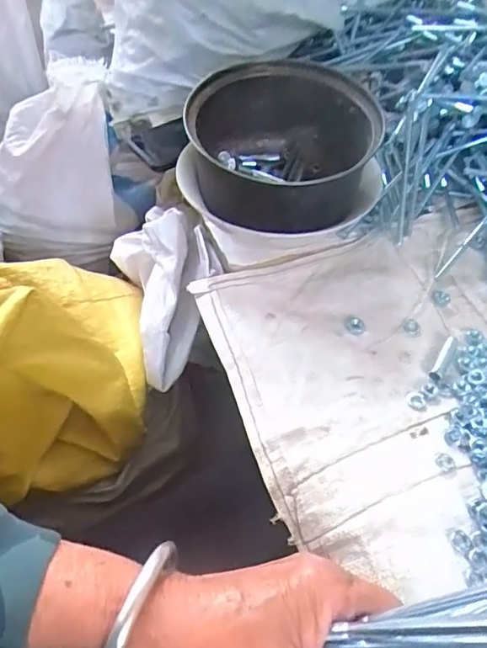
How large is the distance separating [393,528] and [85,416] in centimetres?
29.1

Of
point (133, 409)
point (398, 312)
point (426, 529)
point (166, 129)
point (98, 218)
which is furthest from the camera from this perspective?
point (98, 218)

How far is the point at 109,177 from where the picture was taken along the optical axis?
0.744 meters

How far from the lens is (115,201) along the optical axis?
754 millimetres

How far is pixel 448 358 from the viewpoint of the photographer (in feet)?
1.402

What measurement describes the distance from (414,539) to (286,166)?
1.227 ft

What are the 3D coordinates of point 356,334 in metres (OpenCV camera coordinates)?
(0.097, 0.009, 0.443)

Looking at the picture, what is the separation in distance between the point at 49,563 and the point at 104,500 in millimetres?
279

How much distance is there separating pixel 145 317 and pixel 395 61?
421 millimetres

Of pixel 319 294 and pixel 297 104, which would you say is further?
pixel 297 104

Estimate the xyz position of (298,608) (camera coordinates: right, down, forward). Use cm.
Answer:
(2.6, 13.4, 24.4)

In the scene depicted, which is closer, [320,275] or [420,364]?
[420,364]

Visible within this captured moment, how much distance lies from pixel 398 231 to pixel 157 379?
0.917 feet

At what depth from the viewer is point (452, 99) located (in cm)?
52.4

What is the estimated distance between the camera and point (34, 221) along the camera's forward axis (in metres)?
0.750

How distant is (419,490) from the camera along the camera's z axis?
360 millimetres

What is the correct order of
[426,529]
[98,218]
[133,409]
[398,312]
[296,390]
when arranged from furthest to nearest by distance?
[98,218], [133,409], [398,312], [296,390], [426,529]

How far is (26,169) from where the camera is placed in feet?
2.350

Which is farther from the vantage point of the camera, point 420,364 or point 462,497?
point 420,364

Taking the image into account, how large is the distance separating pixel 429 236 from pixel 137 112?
42.0cm

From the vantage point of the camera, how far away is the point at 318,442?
379mm

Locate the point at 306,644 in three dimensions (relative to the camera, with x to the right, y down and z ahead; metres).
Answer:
(0.029, 0.148, 0.240)

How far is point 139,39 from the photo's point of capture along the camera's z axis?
64.1cm
